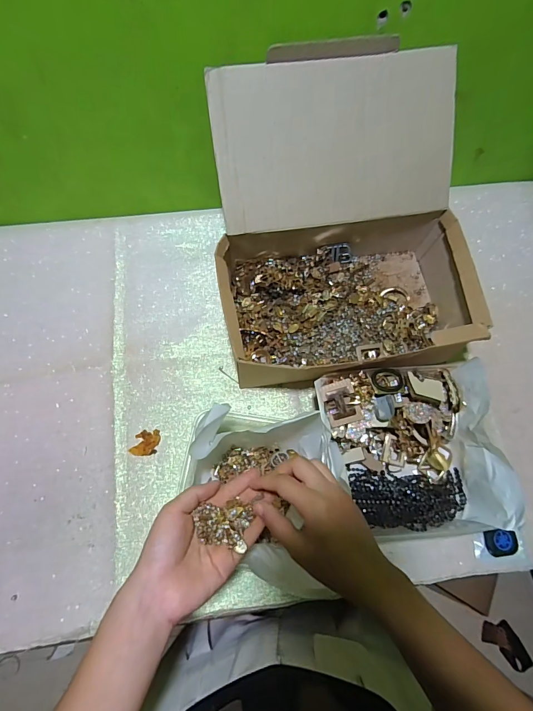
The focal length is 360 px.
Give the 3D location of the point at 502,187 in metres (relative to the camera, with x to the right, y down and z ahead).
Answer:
(0.416, -0.296, 0.635)

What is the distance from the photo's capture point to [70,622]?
0.407 metres

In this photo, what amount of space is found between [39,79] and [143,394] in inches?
15.66

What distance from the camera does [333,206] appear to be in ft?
1.598

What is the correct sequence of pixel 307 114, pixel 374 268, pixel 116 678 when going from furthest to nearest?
pixel 374 268 → pixel 307 114 → pixel 116 678

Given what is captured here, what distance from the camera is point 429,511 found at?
42.4 cm

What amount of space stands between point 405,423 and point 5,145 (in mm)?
642

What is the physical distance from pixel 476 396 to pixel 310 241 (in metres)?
0.308

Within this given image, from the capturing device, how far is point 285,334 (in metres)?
0.523

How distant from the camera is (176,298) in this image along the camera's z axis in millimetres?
570

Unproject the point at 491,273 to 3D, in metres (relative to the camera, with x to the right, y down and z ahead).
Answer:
(0.371, -0.135, 0.594)

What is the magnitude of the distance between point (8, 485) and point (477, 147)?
2.794 ft

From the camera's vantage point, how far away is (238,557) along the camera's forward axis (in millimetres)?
323

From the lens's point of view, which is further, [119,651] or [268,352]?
[268,352]

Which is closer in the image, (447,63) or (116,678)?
(116,678)

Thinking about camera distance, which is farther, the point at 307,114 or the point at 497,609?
the point at 497,609

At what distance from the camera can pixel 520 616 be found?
1.017 m

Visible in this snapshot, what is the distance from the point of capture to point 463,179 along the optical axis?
2.096ft

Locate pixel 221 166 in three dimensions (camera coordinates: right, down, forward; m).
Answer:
(-0.057, -0.240, 0.459)

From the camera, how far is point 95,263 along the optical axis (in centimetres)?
58.5

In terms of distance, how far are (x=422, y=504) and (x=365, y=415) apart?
121mm

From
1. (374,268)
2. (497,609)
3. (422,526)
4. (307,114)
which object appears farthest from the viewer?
(497,609)

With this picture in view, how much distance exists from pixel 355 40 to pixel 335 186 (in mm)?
154
